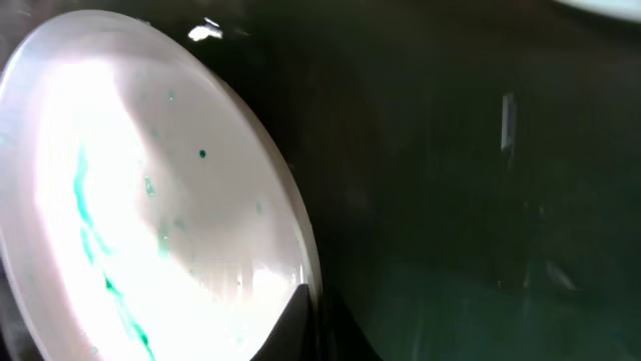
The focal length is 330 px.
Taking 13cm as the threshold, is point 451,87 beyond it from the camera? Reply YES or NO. NO
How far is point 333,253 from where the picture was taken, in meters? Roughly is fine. 0.12m from the camera.
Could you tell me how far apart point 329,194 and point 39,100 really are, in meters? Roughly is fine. Somewhere around 0.14m.
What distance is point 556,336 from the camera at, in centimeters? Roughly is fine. About 10cm from the camera.
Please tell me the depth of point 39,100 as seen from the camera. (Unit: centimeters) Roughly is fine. It's roughly 15cm from the lens.
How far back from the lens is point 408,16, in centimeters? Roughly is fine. Close to 10cm.
